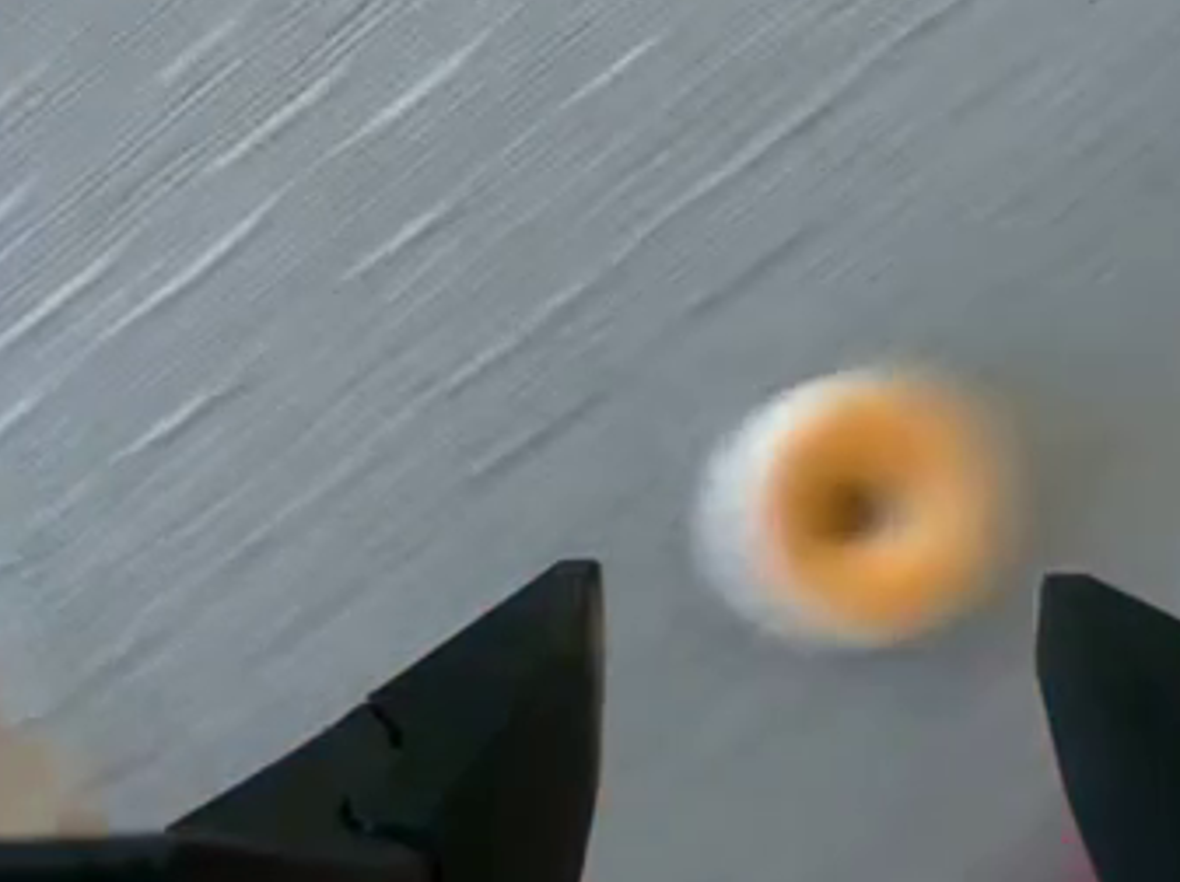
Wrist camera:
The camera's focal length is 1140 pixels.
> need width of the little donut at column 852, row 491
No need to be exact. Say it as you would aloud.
seven centimetres
